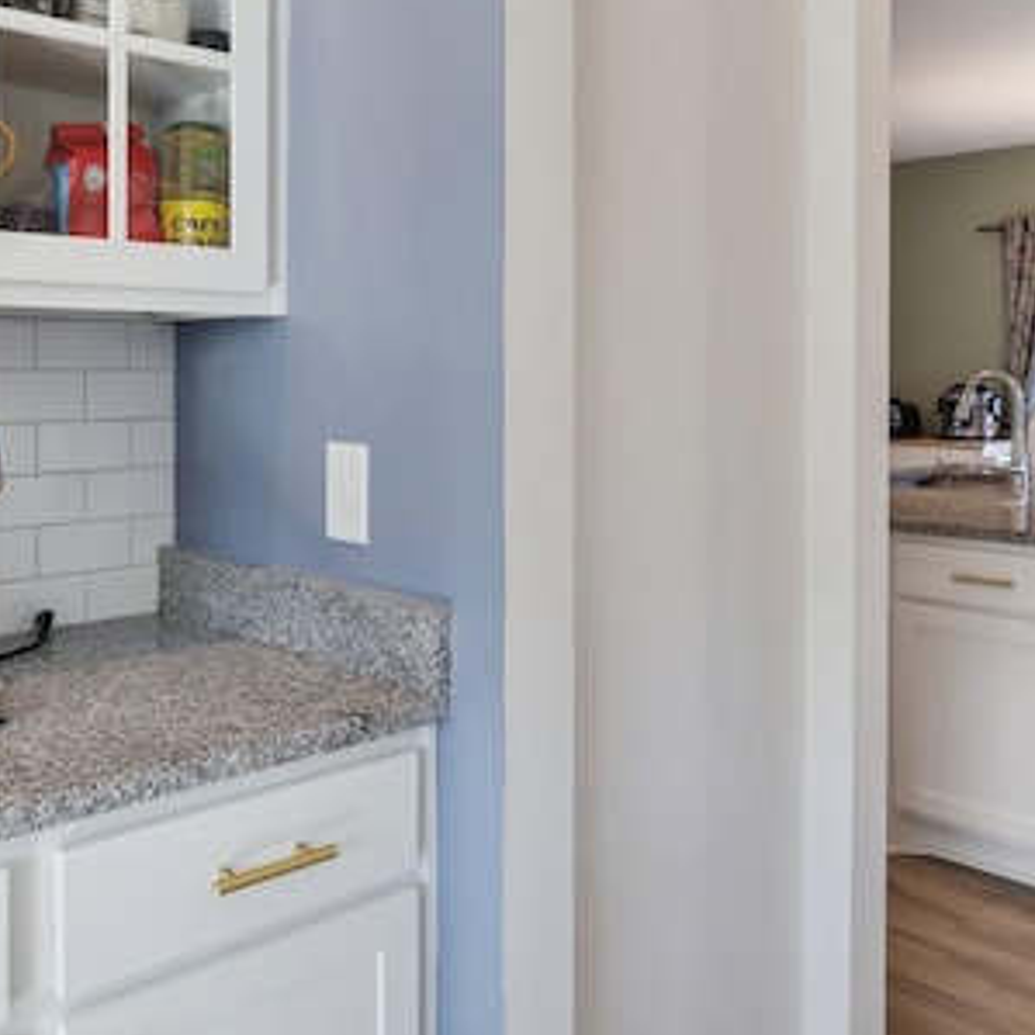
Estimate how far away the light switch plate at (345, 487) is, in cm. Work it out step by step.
Opposite edges: (347, 442), (347, 544)
Real span ~ 13.0 cm
Apparent span = 544 - 442 = 102 px
Focal length ~ 1210 px
Distance from the camera = focal length * real span / apparent span = 1210 * 13.0 / 102 = 154.2 cm
